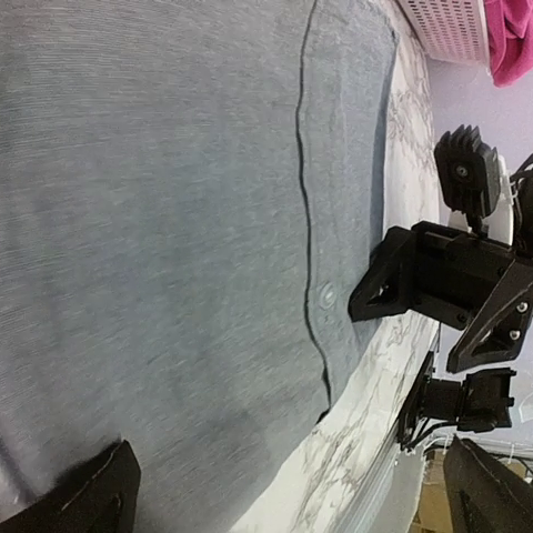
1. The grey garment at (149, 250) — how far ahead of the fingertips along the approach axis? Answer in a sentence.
The forward offset of the grey garment at (149, 250) from the gripper's fingertips along the gripper's pointing direction is 3.3 cm.
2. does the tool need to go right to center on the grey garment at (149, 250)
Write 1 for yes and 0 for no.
0
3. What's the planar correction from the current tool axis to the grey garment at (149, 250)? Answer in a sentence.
In the gripper's frame, pointing the fingers straight at the grey garment at (149, 250) calls for a shift of 4.1 cm left and 5.1 cm up.
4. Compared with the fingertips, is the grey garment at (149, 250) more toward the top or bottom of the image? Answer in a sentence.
The grey garment at (149, 250) is nearer the top of the image than the fingertips.
